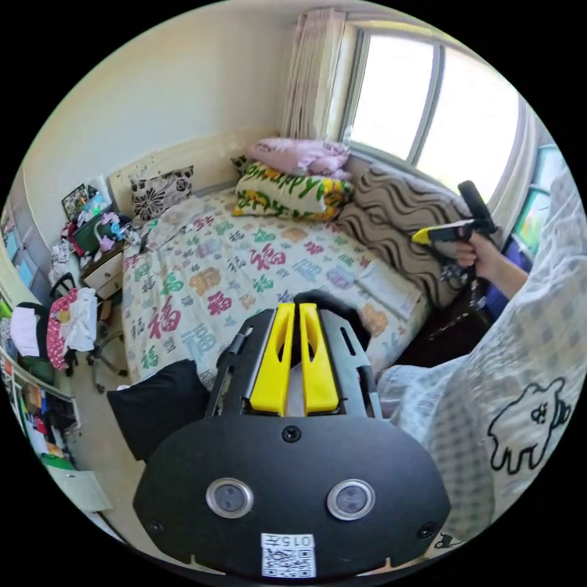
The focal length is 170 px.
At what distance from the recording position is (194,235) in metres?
1.160

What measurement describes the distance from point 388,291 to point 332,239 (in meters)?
0.567

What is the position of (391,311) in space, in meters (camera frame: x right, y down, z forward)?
(0.571, 0.071, 0.924)

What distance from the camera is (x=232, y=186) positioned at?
5.515 ft

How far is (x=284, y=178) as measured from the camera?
3.872ft

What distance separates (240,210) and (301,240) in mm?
617

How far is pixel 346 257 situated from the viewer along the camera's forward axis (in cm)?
114.6

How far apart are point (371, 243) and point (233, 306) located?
106.2cm

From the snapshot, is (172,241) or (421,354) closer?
(421,354)

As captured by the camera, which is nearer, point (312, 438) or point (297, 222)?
point (312, 438)

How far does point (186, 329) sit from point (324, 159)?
1487 mm

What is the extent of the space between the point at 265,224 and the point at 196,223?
2.005 ft

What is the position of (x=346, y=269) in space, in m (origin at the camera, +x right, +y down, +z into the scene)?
(0.332, -0.196, 1.077)

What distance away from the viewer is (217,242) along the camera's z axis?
1.115 m

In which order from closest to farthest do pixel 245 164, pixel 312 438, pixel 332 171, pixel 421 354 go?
pixel 312 438 < pixel 421 354 < pixel 332 171 < pixel 245 164

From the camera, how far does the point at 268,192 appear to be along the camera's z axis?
1.235 m

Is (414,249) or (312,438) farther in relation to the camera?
(414,249)

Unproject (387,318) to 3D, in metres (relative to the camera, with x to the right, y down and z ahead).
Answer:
(0.531, 0.107, 0.899)

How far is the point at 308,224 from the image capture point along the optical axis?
1.328 metres

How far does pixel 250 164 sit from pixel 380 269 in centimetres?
156.0

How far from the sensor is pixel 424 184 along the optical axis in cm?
78.8

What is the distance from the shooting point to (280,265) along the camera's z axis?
1.025 metres

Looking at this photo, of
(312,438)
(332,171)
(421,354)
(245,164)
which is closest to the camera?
(312,438)
